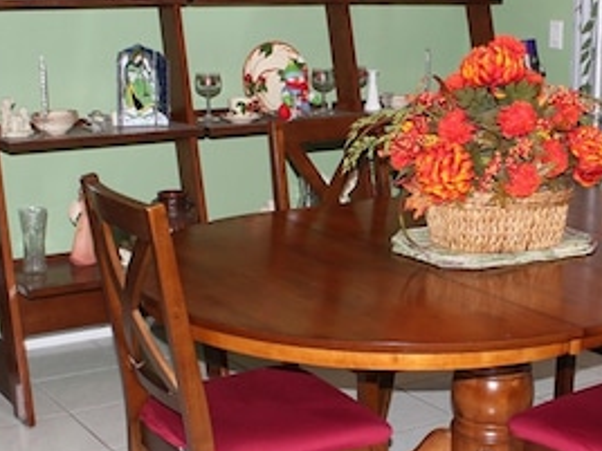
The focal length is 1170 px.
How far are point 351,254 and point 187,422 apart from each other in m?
0.65

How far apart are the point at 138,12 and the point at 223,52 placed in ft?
1.26

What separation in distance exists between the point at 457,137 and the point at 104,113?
6.91 ft

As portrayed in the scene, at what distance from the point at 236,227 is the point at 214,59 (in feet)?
5.38

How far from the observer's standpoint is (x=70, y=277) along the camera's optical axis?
13.2ft

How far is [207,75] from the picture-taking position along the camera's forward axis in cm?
411

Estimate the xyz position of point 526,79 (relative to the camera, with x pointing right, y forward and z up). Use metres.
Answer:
(0.49, 2.53, 0.32)

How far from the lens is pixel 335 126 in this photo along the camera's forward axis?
353 centimetres

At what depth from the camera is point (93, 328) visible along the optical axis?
4468 mm

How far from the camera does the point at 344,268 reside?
8.70ft

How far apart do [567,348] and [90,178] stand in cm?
106

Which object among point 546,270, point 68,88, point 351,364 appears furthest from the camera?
point 68,88

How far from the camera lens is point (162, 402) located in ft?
8.07

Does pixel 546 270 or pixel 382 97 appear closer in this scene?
pixel 546 270

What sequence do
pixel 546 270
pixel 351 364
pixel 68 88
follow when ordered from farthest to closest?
pixel 68 88 → pixel 546 270 → pixel 351 364

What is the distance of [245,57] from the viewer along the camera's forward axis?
15.0ft

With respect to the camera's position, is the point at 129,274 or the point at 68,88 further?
the point at 68,88

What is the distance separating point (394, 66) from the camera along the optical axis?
16.3 ft

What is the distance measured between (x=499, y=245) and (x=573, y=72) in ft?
6.90

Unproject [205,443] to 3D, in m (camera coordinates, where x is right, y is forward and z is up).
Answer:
(-0.18, 2.32, -0.43)

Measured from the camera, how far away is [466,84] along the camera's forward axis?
257 cm

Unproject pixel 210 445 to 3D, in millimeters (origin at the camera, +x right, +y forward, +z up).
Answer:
(-176, 2324, -431)

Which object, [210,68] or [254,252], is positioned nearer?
[254,252]
